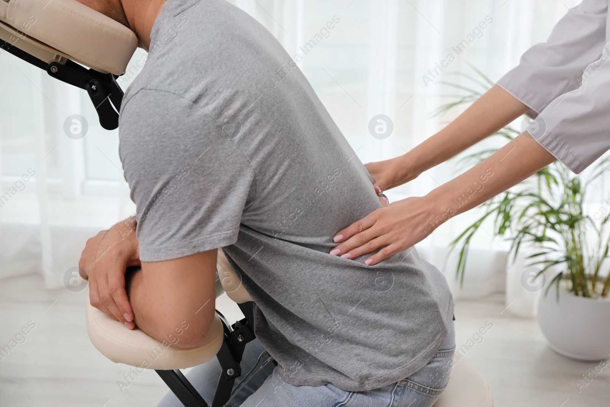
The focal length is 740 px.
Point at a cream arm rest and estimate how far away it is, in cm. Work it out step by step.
Location: (146, 345)
Opposite edges: (88, 332), (216, 351)
Size in the image = √((216 - 88)² + (351 - 332)²) = 129 px
Physical size ≈ 19.5 cm
Distance = focal length · physical size / size in the image = 740 · 19.5 / 129 = 111.9 cm
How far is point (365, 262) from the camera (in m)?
1.148
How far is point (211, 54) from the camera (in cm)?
102.9
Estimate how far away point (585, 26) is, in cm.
144.9
